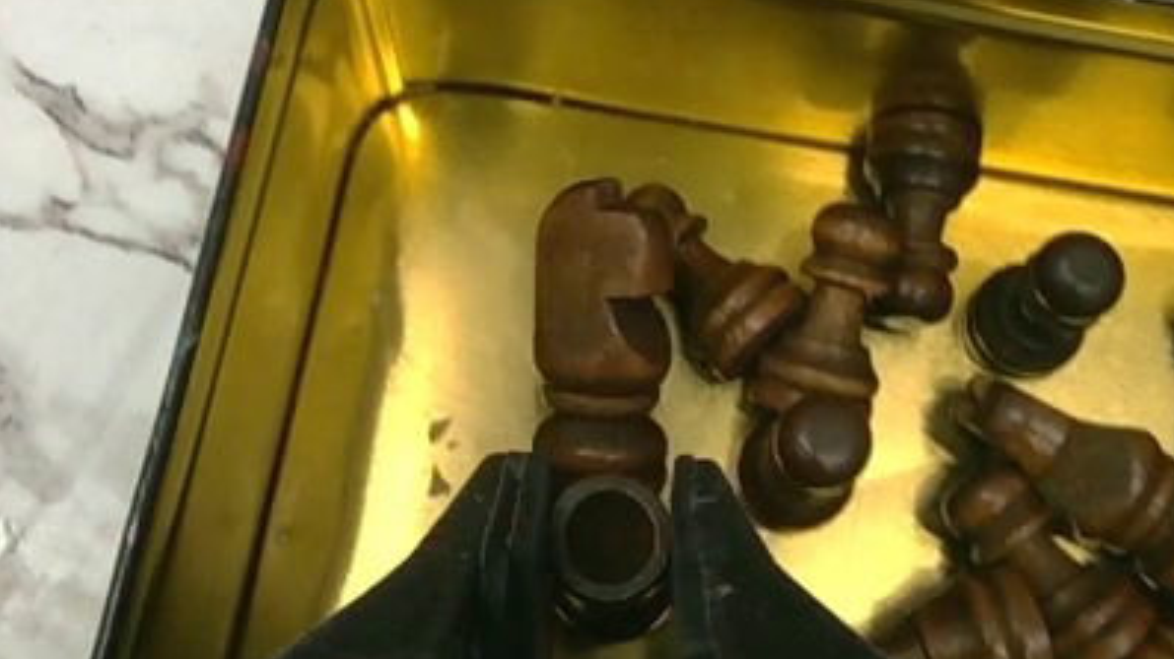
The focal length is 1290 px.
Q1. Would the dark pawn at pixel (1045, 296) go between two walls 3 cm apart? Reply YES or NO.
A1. YES

